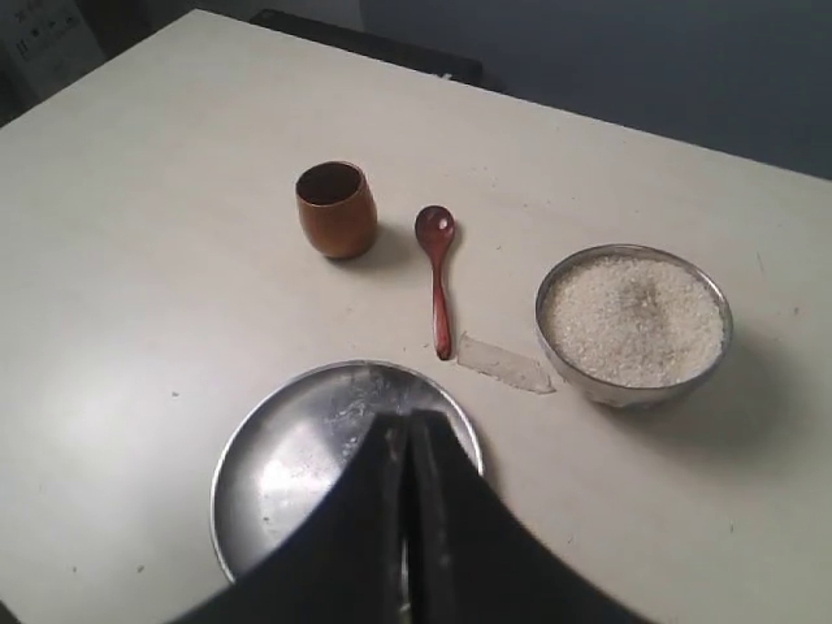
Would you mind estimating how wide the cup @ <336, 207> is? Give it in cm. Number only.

6.9

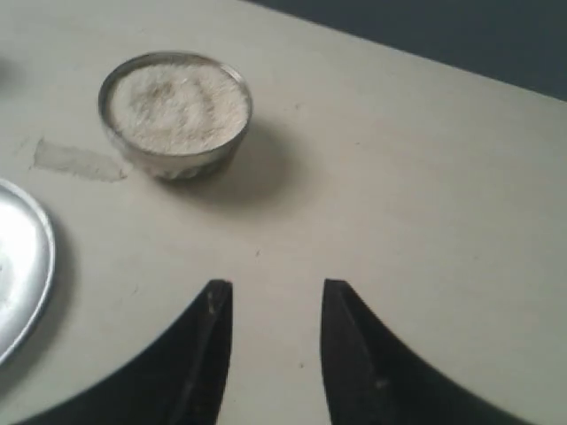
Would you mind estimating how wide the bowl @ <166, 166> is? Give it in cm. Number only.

13.4

